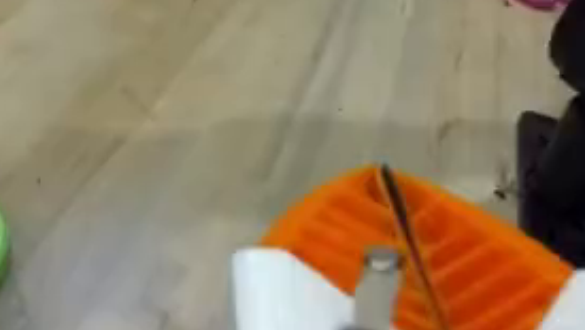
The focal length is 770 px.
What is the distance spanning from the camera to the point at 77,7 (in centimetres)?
59.0

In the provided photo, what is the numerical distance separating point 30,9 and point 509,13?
46.8 cm

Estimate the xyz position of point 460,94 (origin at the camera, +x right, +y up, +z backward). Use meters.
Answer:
(0.129, 0.055, -0.623)

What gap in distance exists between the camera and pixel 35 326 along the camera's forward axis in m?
0.335

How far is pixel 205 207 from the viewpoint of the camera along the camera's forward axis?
0.432 m

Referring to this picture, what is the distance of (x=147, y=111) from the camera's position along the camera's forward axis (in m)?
0.495

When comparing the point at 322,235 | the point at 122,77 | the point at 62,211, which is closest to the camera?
the point at 322,235

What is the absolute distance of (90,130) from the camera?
464 mm

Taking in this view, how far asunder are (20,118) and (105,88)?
0.068 meters

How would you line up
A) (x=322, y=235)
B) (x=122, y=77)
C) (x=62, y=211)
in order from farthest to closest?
(x=122, y=77) > (x=62, y=211) > (x=322, y=235)

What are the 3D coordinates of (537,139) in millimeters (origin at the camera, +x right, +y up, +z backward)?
(174, 19, -584)

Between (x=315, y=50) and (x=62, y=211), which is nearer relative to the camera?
(x=62, y=211)

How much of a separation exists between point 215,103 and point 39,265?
0.647ft

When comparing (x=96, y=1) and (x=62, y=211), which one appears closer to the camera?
(x=62, y=211)

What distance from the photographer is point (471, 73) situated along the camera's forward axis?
26.02 inches

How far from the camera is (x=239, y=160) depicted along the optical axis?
476 mm

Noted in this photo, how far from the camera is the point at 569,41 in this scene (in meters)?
0.477

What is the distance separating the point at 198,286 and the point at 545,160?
0.251 m

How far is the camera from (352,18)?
698 mm

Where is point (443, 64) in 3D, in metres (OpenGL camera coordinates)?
(0.123, 0.083, -0.660)

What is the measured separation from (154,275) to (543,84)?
42.6cm

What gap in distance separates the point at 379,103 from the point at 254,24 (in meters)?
0.131

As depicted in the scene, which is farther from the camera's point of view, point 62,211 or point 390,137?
point 390,137
